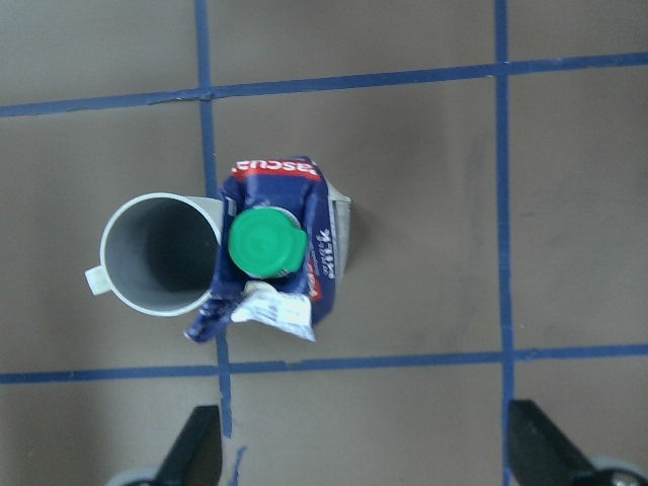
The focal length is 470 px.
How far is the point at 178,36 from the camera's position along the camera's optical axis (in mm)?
384

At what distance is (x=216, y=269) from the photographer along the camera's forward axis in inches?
8.09

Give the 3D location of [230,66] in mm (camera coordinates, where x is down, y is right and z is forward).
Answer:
(-146, -78, 384)

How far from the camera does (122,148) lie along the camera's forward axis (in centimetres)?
39.6

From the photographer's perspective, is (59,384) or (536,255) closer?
(536,255)

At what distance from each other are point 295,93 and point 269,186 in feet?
0.635

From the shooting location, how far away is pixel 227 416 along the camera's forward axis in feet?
1.349

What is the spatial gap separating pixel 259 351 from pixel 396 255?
0.143m

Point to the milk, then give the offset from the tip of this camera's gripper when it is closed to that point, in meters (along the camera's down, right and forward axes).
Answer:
(274, 263), offset (-0.050, -0.034, 0.042)

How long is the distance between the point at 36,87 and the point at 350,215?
28.6 cm

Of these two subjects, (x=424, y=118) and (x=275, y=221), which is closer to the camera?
(x=275, y=221)

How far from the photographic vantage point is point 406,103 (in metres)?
0.378

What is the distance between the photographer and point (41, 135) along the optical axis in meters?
0.399

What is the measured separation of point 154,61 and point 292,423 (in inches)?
12.89

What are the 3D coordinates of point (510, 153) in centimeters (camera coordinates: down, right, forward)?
(-7.3, 14.8, 37.5)

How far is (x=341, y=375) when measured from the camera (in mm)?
401

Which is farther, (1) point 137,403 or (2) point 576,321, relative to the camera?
(1) point 137,403

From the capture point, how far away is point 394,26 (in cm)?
37.2
